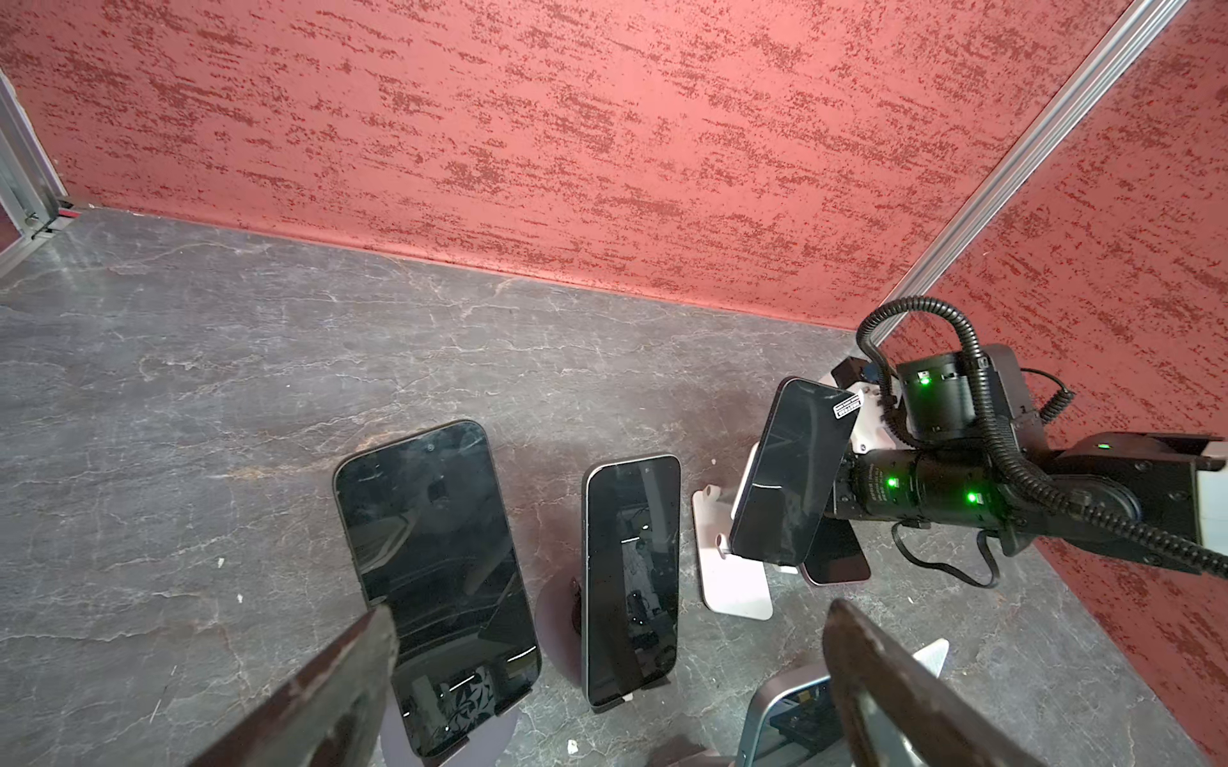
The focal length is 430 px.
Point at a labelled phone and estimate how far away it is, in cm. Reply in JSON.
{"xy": [812, 417], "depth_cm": 34.0}
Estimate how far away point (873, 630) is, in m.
0.08
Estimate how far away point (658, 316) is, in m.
0.65
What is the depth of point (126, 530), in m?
0.28
